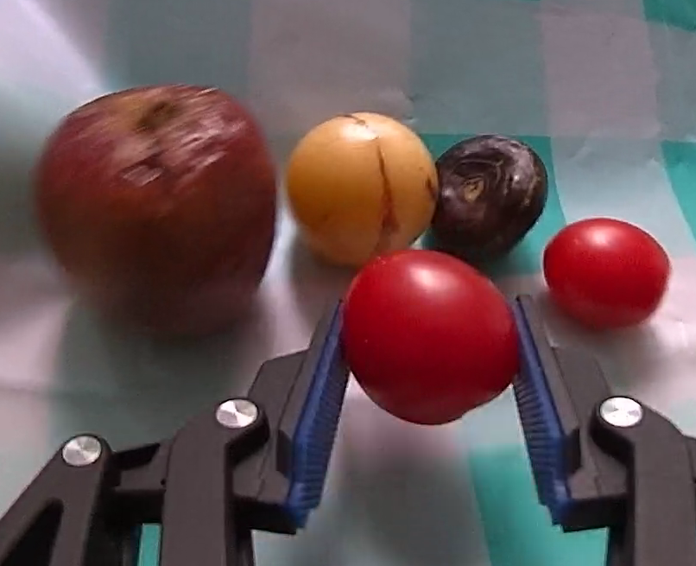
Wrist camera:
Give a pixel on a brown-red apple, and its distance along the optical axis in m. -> x=155, y=206, 0.11m
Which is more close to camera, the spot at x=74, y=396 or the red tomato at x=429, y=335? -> That would be the red tomato at x=429, y=335.
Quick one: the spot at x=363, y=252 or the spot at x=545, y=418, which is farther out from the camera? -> The spot at x=363, y=252 sits farther back.
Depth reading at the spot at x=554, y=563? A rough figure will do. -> Its depth is about 0.12m.
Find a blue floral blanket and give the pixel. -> The camera can't see the blue floral blanket from here.
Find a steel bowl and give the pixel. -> The camera can't see the steel bowl from here.
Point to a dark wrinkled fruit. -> x=490, y=195
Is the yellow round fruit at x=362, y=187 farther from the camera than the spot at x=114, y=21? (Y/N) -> N
